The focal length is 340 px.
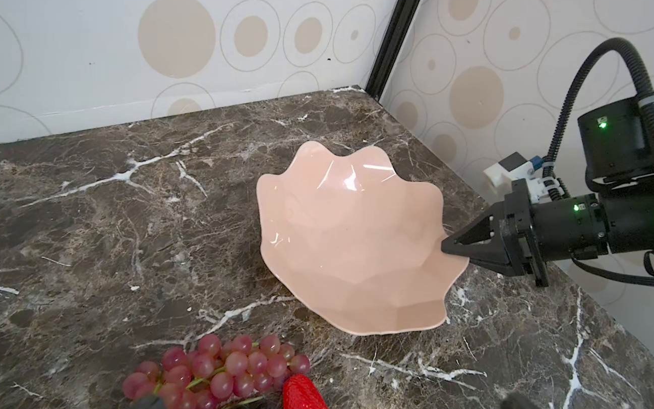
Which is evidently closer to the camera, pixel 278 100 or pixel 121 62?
pixel 121 62

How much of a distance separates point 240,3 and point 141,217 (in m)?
0.316

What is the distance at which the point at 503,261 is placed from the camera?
0.346 metres

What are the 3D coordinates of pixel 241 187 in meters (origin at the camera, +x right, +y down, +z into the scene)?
(-0.116, -0.021, 0.463)

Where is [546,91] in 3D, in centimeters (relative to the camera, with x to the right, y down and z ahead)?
(35.7, -17.0, 55.4)

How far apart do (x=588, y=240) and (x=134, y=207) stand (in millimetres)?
472

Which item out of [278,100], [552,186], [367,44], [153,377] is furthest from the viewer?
[367,44]

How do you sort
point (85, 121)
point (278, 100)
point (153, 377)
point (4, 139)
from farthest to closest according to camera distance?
point (278, 100), point (85, 121), point (4, 139), point (153, 377)

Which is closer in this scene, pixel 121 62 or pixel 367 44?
pixel 121 62

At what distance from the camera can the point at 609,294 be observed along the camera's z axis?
0.556 m

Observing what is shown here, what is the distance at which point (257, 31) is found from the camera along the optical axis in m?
0.546

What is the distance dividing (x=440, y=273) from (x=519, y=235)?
0.345 ft

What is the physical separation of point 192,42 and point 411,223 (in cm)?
38.8

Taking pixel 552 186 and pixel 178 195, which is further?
pixel 178 195

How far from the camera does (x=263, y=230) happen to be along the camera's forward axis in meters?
0.382

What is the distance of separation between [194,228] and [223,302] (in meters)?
0.097

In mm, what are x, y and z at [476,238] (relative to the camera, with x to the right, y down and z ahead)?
(173, 38, 389)

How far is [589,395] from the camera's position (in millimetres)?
397

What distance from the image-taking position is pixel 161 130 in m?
0.491

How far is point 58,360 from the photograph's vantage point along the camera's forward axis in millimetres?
280

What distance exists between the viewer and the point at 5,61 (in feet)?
1.250

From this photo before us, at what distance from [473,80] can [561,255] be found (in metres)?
0.410

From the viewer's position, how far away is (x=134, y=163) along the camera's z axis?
43.9cm
